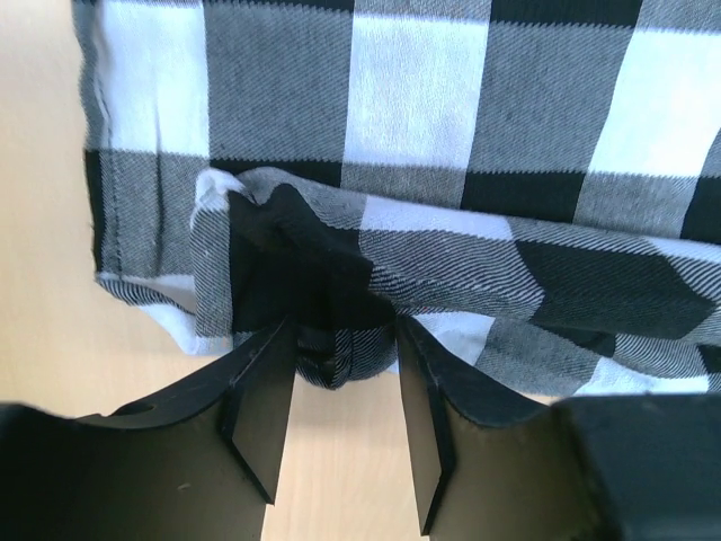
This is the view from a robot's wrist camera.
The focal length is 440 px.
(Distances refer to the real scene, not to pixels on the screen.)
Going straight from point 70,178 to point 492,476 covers 14 centimeters.
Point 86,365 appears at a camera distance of 16 centimeters.
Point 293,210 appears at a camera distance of 13 centimeters.
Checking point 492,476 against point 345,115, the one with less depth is point 492,476.
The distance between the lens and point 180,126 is 13 centimeters.
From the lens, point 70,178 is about 13 centimeters away.
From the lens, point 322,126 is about 13 centimeters away.
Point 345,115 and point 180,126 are 5 centimeters apart.
